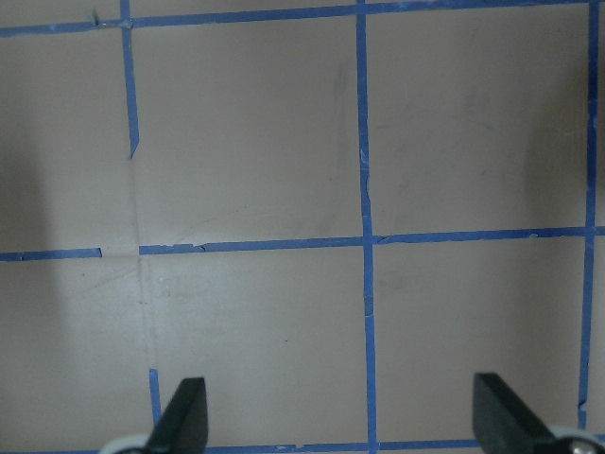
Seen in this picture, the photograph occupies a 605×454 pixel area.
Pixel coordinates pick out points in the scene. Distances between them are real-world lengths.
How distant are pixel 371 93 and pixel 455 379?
326 mm

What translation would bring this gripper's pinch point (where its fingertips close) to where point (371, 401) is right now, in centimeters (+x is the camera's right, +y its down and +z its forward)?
(6.4, 13.9, 33.6)

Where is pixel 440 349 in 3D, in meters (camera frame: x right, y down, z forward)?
(0.150, 0.136, 0.487)

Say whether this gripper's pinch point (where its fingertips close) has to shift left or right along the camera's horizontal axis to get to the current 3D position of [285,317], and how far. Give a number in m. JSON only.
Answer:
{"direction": "left", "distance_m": 0.032}

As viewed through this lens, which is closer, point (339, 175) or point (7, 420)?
point (339, 175)

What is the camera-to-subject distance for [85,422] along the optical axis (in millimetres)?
508

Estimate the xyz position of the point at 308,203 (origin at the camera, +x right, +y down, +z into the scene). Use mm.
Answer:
(4, -25, 471)

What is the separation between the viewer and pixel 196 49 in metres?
0.454

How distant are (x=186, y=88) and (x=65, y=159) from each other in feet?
0.499

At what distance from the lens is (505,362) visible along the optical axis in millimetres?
487

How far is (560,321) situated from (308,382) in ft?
0.934

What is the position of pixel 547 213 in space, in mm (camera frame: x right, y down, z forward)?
(258, -15, 466)

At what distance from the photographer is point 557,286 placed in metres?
0.475

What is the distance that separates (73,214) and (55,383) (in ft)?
0.651

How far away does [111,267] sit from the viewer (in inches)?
19.07

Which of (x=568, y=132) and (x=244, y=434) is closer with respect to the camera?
(x=568, y=132)

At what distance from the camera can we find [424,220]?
0.470 m

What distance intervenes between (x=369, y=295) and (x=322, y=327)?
0.063 metres

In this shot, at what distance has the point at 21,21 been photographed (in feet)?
1.491

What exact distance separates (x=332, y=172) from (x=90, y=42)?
0.286 metres

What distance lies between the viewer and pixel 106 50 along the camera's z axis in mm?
456

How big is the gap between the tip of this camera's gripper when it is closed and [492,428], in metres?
0.053

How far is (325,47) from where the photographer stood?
0.451 meters

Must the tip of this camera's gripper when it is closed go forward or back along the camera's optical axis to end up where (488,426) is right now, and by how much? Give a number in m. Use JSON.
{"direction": "back", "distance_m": 0.027}

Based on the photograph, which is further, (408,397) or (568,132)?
(408,397)
